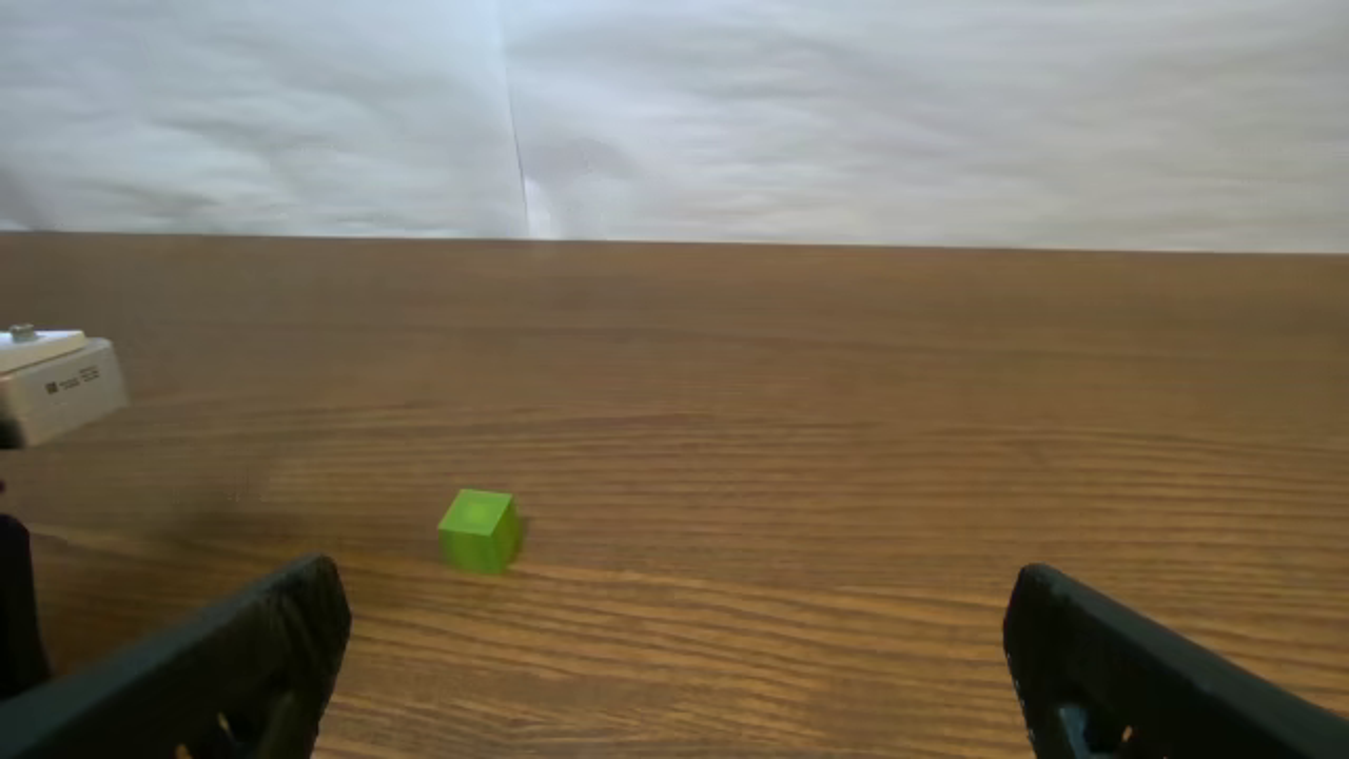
Judging by the image, how wide do you think the green cube near (479, 530) is? Round it. That'd be about 4 centimeters.
